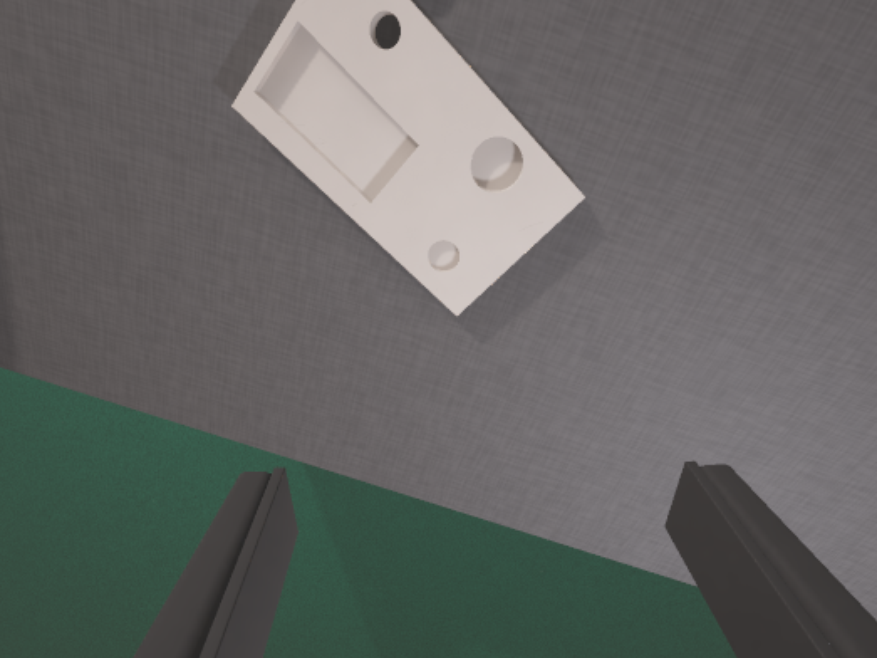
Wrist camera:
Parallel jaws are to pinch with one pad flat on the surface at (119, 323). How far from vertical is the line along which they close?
About 0°.

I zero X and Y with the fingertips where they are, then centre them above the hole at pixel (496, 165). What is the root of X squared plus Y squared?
About 2.3 centimeters.

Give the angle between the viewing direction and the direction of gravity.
About 25°.

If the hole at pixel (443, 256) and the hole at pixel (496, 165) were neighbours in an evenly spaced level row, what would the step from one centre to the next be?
About 7.3 centimeters.

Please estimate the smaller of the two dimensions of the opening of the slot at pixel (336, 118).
About 5.3 centimeters.

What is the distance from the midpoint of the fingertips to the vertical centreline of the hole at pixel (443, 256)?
About 5.5 centimeters.

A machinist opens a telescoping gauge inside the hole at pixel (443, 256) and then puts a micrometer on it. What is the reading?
About 2.4 centimeters.

